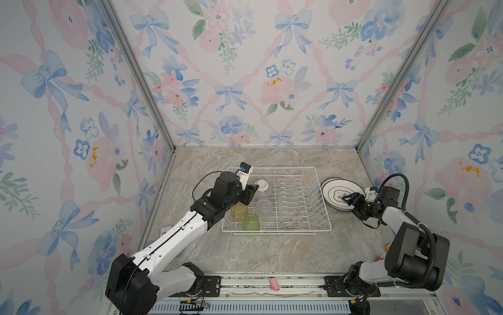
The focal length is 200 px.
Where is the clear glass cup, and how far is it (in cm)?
(263, 206), 85.4 cm
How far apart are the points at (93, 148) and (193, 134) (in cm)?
59.9
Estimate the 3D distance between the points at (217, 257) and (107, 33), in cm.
96.4
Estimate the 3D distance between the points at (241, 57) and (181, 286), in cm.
90.5
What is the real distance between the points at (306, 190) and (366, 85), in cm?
59.3
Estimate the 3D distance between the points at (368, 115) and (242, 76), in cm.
72.0
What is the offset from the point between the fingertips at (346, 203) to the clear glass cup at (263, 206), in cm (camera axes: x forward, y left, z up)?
-6.6, 39.0, -0.4
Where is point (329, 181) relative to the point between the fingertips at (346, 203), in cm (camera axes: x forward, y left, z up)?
10.5, 3.7, 9.5
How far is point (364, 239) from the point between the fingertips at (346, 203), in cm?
17.0
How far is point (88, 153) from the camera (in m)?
0.622
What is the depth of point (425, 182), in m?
0.784
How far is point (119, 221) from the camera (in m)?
0.785
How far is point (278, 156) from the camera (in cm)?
118.6
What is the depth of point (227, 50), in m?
0.846
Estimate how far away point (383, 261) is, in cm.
50.1
